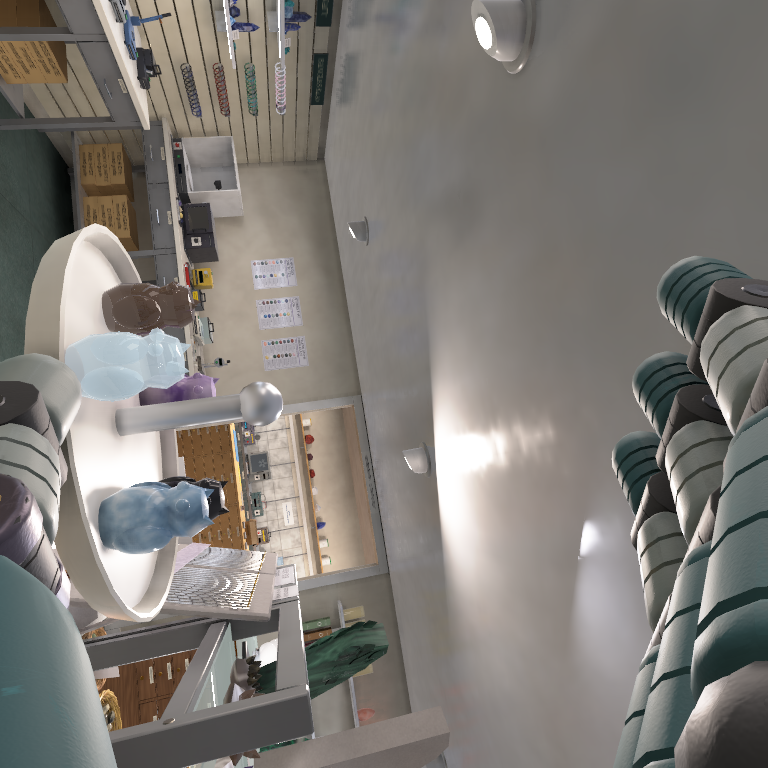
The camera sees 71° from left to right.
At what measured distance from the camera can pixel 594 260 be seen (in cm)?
115.0

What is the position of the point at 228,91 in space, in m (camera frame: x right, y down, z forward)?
(-1.105, -2.079, 3.797)

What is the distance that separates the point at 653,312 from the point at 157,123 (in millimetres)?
4074

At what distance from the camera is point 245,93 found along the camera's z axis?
3842 mm

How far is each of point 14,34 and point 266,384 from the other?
3.09m

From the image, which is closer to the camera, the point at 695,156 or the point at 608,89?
the point at 695,156

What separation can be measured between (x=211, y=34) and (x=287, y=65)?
0.53 meters

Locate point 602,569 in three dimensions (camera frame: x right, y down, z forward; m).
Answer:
(0.521, 0.442, 1.274)

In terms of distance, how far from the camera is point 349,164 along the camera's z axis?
12.125 feet

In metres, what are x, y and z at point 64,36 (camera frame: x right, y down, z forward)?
(-1.481, -1.610, 2.475)

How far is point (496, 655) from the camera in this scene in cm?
207.1

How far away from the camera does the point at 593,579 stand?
131.8 cm

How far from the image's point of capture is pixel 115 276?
342 millimetres

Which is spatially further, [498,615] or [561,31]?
[498,615]

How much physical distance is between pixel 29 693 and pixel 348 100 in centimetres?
386.0

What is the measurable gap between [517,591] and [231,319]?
333.9 centimetres

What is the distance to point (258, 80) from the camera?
3740mm

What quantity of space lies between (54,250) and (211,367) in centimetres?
423.3

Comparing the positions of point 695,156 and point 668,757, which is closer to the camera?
point 668,757

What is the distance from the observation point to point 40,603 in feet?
0.34

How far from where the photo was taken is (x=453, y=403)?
2186mm

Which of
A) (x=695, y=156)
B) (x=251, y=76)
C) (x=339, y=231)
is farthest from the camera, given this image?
(x=339, y=231)

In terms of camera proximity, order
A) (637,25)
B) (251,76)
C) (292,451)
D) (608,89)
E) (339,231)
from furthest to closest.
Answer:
(292,451) → (339,231) → (251,76) → (608,89) → (637,25)
